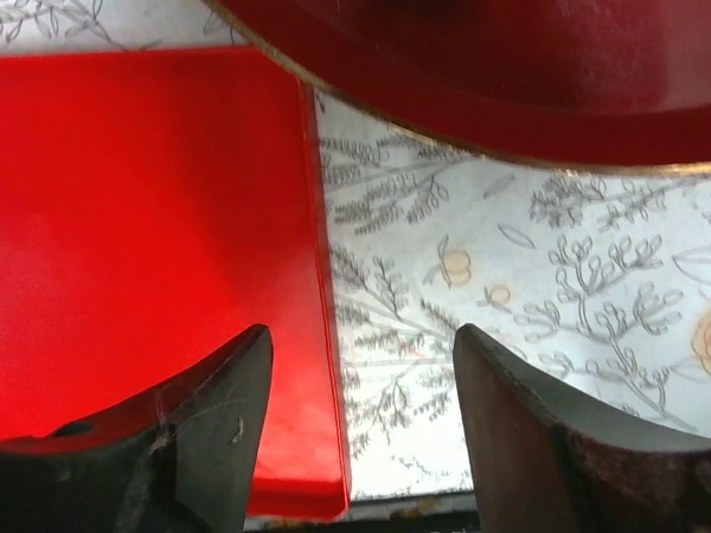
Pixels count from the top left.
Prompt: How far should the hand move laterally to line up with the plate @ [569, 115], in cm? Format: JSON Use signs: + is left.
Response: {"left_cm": -5.6}

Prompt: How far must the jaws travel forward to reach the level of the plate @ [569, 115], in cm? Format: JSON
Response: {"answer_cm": 3.9}

